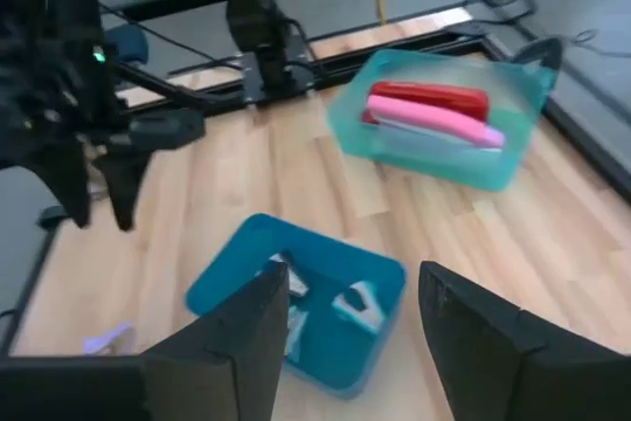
Q1. What distance separates the pink stapler @ (429, 111) from the camera? [meters] Return JSON.
A1. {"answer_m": 0.469}

Q2. Left or right of the gripper: the pink stapler @ (429, 111)? Return JSON.
A2. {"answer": "right"}

Q3. Using the camera on my hand, how far up or down is the pink stapler @ (429, 111) from where I point? [meters] Return JSON. Count up as positive.
A3. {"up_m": 0.008}

